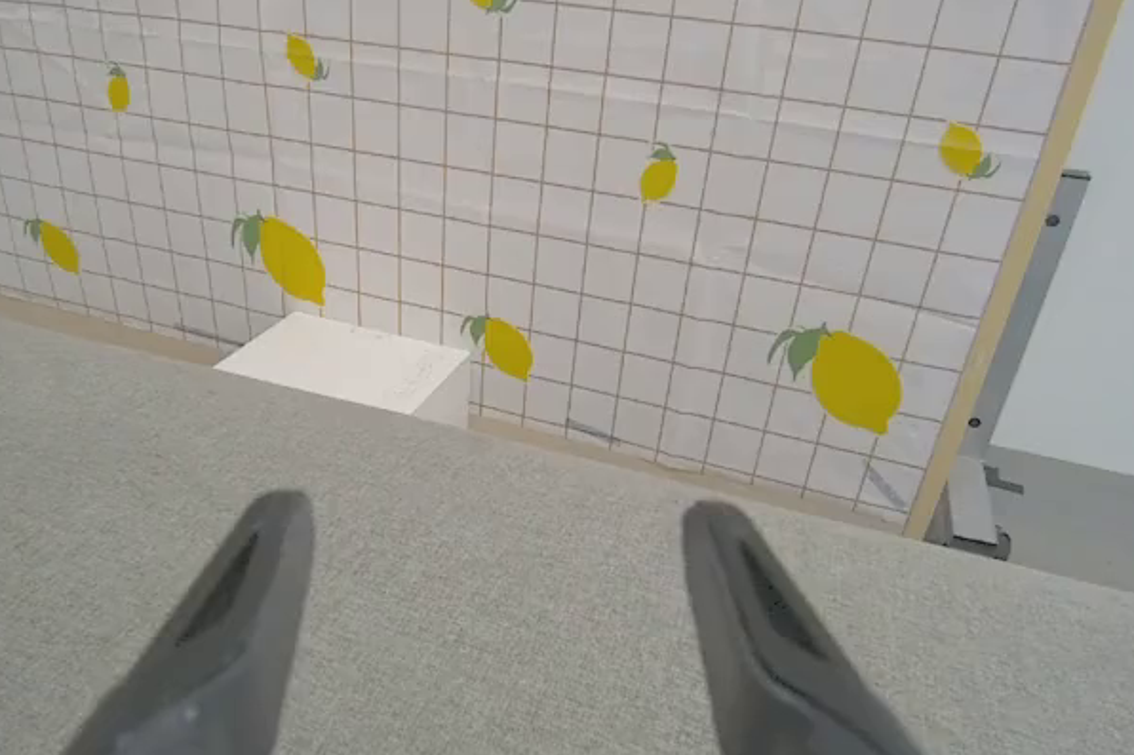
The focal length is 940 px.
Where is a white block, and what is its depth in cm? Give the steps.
Position in the image: (339, 360)
Edges: (254, 340), (467, 390)
Apparent size = √((467 − 254)² + (390 − 340)²) = 219 px
True size ≈ 24.0 cm
Distance = focal length × true size / apparent size = 940 × 24.0 / 219 = 103.0 cm
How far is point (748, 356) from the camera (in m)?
0.879
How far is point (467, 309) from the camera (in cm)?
97.8
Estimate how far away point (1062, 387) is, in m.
0.957
